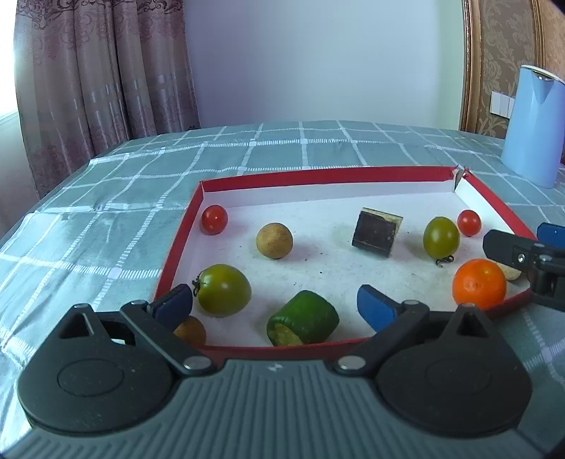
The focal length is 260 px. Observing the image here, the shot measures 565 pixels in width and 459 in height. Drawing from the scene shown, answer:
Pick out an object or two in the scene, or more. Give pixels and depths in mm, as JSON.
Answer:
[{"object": "red-rimmed tray", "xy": [353, 175], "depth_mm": 283}, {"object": "desk", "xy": [106, 226], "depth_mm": 280}]

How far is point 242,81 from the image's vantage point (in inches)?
43.75

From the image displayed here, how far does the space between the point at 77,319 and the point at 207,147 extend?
44.6 cm

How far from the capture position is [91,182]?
0.41 m

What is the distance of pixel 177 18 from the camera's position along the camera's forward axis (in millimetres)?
943

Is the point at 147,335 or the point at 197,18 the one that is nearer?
the point at 147,335

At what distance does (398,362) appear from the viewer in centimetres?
5.6

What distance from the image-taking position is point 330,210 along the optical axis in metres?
0.27

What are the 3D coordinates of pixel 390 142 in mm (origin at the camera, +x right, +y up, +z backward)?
(226, 160, -466)

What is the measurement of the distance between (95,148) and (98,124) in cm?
8.8

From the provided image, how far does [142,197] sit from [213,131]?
1.042ft

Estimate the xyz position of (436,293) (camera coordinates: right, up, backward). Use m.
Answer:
(0.127, -0.055, -0.174)

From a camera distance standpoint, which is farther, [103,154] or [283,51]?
[283,51]

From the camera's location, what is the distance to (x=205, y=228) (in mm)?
246

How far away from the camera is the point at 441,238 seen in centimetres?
19.0

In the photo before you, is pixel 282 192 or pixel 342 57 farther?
pixel 342 57

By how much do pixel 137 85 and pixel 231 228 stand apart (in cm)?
93.1

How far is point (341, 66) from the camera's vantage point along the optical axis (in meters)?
0.95
